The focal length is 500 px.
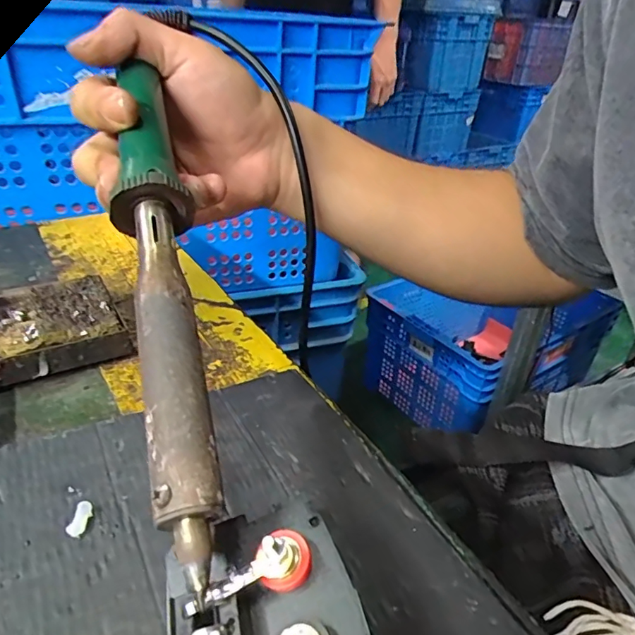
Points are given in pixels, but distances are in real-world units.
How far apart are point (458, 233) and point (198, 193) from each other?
0.192m

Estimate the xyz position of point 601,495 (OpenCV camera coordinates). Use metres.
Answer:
(0.174, 0.109, 0.307)

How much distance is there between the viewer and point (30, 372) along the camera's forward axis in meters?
0.248

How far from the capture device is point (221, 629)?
0.429 feet

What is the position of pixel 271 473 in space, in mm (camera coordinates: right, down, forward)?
(-19, 63, 203)

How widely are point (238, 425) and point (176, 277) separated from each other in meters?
0.081

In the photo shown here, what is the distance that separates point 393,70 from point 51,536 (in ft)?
3.783

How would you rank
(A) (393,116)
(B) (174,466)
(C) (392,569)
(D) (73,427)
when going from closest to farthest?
(B) (174,466) < (C) (392,569) < (D) (73,427) < (A) (393,116)

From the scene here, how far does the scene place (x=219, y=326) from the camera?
0.303 metres

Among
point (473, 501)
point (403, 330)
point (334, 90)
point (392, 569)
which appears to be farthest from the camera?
point (403, 330)

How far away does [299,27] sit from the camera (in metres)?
0.491

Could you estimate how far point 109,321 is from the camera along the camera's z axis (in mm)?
270

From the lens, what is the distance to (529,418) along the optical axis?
0.378 meters

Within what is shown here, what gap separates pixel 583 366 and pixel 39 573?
57.14 inches

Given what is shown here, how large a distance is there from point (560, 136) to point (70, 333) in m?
0.292

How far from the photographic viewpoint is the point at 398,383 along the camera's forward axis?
1.302 metres

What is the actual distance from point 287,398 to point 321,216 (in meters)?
0.116

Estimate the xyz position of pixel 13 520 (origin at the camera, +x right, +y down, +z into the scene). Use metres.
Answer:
(-0.109, 0.073, 0.180)

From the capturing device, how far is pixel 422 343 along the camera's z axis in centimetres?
116.8

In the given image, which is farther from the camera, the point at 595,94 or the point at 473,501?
the point at 473,501

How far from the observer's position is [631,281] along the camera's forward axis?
251mm

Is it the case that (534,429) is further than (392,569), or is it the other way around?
(534,429)

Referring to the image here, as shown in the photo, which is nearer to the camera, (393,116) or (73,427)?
(73,427)
